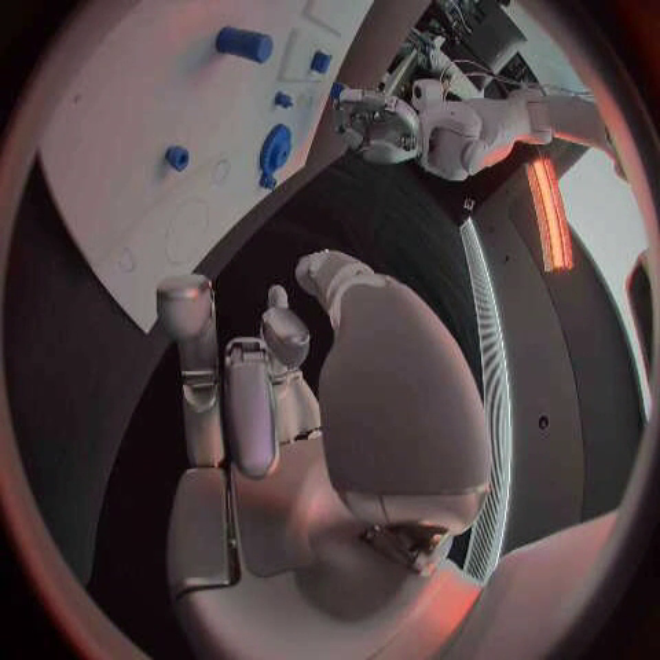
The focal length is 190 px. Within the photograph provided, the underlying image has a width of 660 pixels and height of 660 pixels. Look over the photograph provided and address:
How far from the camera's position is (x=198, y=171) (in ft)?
0.412

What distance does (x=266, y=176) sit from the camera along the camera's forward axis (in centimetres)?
23.4

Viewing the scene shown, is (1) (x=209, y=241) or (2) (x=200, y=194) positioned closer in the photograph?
(2) (x=200, y=194)

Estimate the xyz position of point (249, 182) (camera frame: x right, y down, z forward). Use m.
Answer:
(-0.107, -0.167, 0.218)

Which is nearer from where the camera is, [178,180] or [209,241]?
[178,180]

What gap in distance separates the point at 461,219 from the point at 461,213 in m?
0.060

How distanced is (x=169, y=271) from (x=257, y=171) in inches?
6.43

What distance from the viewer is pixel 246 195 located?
0.764ft

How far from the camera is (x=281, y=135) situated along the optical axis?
0.629 ft

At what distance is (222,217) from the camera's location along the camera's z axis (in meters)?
0.207

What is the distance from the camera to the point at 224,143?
0.134m

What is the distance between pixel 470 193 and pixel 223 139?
2.828 m

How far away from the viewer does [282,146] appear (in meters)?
0.207

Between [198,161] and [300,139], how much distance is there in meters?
0.225

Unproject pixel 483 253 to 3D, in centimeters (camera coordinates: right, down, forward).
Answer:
(165.1, -63.4, 145.4)

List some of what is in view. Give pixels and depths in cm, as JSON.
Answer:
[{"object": "gear", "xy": [275, 147], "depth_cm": 19.9}]

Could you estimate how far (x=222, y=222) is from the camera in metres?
0.212
